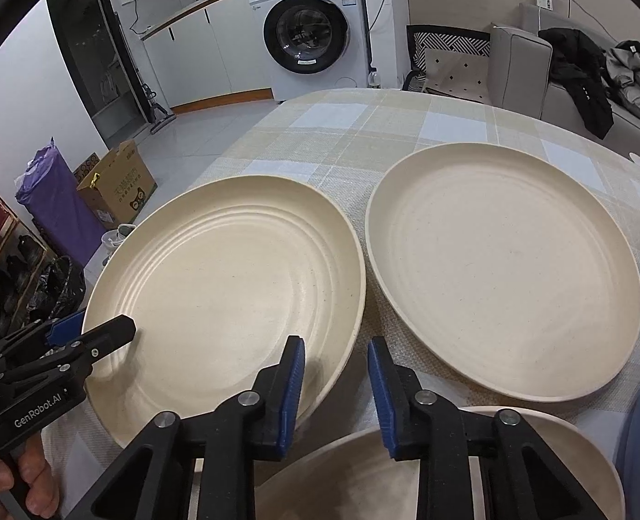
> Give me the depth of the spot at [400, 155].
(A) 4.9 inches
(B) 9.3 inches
B
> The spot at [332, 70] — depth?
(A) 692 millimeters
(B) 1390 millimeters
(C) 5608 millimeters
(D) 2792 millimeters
B
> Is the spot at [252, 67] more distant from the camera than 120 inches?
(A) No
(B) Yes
A
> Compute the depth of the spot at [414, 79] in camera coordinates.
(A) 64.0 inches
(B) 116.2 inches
A
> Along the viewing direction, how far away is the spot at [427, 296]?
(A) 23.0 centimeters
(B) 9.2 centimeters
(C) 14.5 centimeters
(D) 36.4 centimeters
C
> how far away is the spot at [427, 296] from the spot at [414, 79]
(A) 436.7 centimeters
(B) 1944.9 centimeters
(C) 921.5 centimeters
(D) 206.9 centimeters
D
